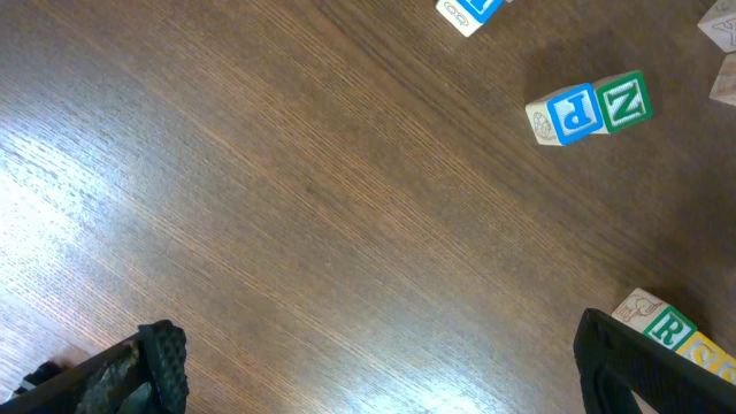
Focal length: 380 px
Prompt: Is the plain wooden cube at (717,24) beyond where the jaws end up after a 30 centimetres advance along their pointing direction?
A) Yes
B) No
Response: B

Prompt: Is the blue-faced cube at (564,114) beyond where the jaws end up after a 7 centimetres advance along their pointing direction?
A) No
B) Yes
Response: B

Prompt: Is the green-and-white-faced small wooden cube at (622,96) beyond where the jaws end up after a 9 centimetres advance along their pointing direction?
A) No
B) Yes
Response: B

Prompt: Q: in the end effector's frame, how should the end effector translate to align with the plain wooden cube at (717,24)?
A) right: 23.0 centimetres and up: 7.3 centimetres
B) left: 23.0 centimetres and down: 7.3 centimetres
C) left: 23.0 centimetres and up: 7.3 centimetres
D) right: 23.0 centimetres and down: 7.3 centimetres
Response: A

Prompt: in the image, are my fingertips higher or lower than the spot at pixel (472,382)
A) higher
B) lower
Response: A

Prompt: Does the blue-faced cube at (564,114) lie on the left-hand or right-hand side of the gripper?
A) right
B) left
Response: A

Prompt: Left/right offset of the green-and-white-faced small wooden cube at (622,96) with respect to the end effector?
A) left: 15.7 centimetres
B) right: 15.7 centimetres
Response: B

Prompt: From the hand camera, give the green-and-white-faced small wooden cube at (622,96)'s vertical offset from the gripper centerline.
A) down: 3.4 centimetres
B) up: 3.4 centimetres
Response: B

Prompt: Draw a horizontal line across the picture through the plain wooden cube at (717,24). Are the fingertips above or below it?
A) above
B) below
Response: B

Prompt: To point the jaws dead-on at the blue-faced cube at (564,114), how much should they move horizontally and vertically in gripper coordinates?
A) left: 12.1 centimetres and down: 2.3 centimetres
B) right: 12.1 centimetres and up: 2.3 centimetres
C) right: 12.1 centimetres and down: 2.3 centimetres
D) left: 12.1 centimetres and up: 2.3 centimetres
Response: B

